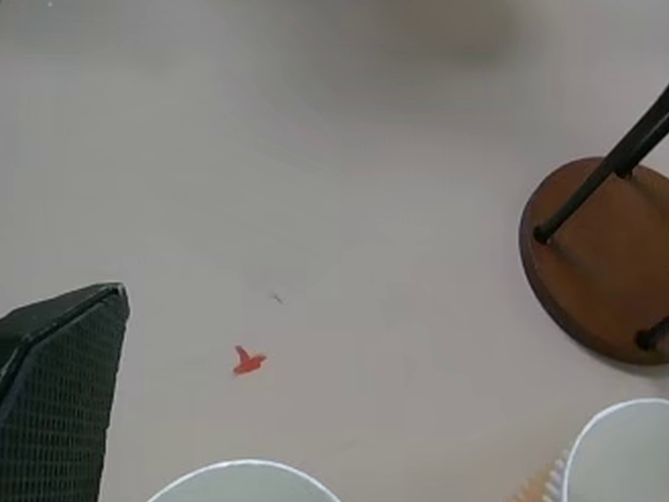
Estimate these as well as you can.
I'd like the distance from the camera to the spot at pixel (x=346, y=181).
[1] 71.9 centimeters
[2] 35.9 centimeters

2

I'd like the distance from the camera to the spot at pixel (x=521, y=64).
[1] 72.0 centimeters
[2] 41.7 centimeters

2

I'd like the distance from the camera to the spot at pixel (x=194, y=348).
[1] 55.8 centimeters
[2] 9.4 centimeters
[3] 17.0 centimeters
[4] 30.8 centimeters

4

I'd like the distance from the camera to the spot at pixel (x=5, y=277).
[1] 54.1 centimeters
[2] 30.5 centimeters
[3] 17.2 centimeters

2

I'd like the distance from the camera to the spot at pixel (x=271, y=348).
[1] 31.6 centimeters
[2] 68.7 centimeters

1

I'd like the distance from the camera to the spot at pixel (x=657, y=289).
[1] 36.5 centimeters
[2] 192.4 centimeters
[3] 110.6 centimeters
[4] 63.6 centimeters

1

